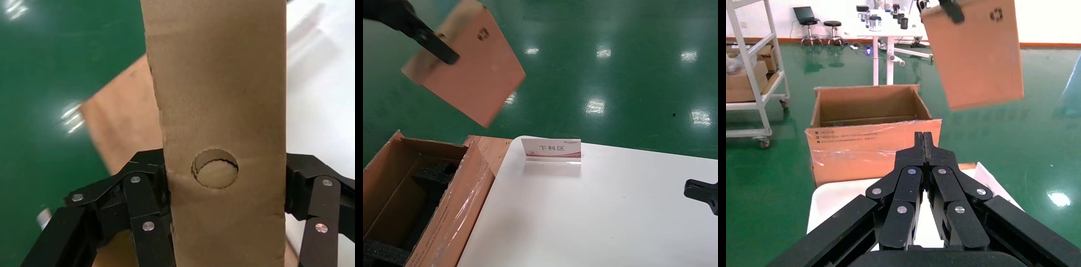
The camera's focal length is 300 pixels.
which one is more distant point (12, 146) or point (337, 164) Point (12, 146).
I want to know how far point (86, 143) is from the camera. About 740 mm.
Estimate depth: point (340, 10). About 538 mm.
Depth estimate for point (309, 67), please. About 571 mm.
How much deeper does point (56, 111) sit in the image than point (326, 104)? About 179 mm.
